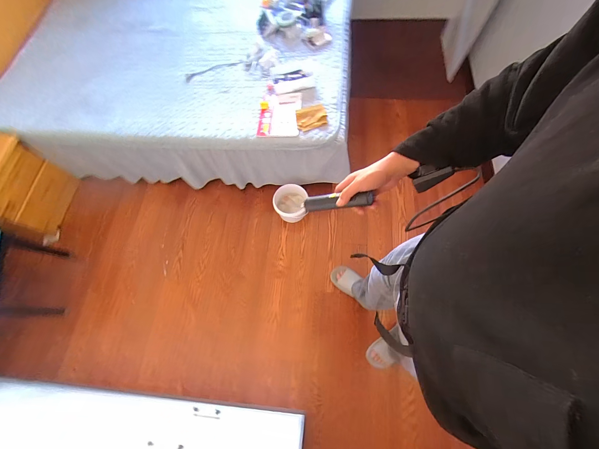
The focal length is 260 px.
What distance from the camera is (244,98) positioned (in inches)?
54.71

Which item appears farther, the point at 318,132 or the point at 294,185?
the point at 294,185

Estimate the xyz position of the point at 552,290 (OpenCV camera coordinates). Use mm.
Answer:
(190, 50, 193)

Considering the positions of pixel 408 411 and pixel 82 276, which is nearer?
pixel 408 411

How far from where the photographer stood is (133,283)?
1.51 meters

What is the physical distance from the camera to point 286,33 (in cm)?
148.5

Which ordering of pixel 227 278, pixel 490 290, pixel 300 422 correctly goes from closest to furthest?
pixel 490 290
pixel 300 422
pixel 227 278

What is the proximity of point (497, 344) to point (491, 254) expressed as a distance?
81mm

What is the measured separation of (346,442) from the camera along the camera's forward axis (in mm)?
1183

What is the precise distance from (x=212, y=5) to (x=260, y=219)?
1.48 meters

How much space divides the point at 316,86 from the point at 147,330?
63.60 inches

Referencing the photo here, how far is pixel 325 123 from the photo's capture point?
1.25 m

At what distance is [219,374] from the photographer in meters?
1.32

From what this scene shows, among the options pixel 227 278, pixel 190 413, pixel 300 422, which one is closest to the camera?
pixel 190 413

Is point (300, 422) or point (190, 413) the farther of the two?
point (300, 422)

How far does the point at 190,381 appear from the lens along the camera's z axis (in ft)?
4.30

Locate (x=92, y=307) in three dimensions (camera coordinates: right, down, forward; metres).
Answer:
(-1.172, 0.471, 1.457)

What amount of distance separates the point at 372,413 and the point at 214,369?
2.643 feet

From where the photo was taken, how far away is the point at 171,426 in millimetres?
963

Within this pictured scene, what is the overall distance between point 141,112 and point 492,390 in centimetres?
172.9

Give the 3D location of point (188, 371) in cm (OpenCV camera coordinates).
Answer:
(-57.3, 75.7, 133.0)

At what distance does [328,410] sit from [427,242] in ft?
3.93

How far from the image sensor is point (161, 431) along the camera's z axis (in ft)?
3.15
